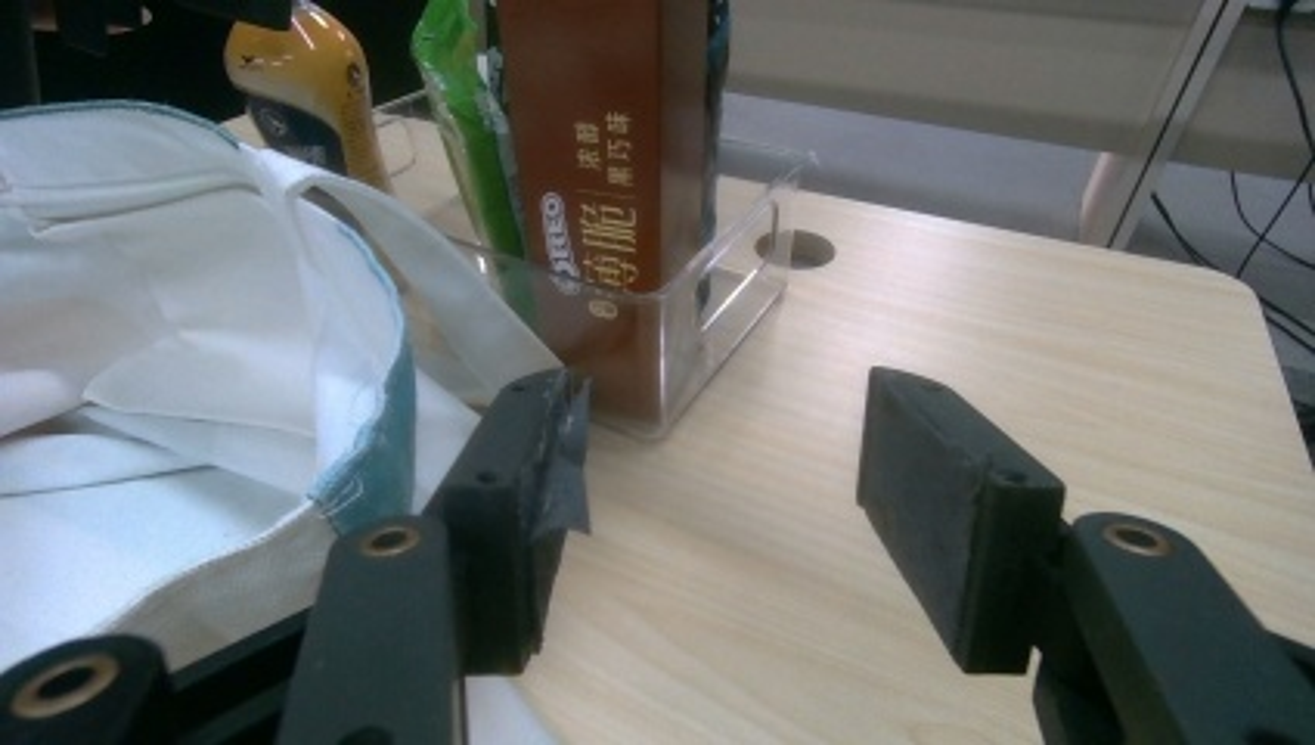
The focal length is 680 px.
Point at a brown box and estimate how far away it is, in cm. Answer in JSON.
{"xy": [606, 57], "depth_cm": 20.4}
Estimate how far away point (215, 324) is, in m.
0.293
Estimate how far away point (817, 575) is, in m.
0.243
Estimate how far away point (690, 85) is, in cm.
22.6
